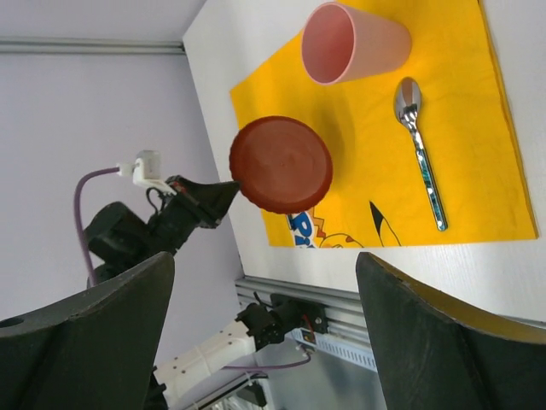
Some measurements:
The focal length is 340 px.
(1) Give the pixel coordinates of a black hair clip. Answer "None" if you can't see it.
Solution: None
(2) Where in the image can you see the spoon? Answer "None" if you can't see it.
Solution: (418, 145)
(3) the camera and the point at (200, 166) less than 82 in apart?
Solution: yes
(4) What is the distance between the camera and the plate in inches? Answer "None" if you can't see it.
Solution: approx. 21.5 in
